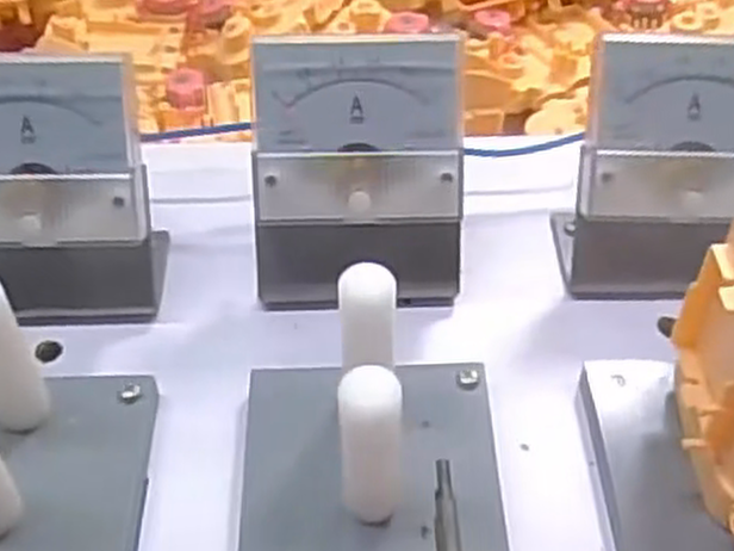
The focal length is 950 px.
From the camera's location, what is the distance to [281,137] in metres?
0.29

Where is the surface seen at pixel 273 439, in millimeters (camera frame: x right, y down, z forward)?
(-26, 46, 266)

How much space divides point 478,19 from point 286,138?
0.23m

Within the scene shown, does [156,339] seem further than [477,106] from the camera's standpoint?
No

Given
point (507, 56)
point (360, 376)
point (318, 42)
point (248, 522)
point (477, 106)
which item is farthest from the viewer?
point (507, 56)

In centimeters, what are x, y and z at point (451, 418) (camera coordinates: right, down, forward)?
(2.4, 4.0, 27.1)

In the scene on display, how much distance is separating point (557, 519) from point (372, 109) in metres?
0.13

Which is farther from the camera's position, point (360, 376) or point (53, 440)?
point (53, 440)

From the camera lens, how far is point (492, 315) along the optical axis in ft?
1.02

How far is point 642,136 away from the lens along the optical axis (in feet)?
0.96

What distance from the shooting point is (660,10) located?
1.636 feet

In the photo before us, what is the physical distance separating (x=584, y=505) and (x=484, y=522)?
0.104 feet

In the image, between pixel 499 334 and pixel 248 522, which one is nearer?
pixel 248 522

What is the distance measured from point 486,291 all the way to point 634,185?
0.06 metres

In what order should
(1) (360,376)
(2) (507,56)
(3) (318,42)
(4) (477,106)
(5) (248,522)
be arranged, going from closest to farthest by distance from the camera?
(1) (360,376) < (5) (248,522) < (3) (318,42) < (4) (477,106) < (2) (507,56)

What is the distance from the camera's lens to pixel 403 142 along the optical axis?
0.29 m

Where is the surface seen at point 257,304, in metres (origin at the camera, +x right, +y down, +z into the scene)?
(-0.035, 0.009, 0.310)

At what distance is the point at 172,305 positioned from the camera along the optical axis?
0.31 m

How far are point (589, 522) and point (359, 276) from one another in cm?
9.3

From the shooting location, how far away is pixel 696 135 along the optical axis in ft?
0.95

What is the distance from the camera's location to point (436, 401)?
27.3 cm

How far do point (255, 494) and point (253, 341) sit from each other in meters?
0.06

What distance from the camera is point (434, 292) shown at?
30.9 centimetres
